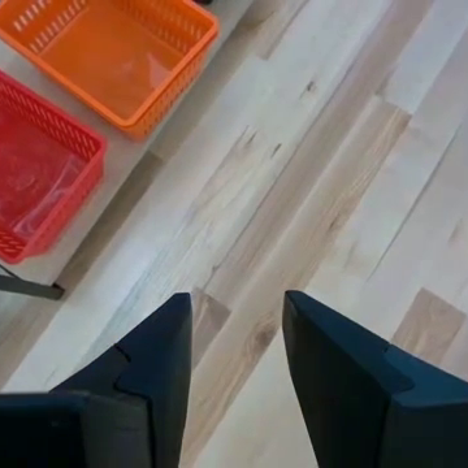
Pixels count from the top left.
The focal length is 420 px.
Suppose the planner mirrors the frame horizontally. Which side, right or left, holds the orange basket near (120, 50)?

Right

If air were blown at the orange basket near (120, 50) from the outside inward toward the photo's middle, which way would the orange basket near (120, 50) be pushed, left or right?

Right

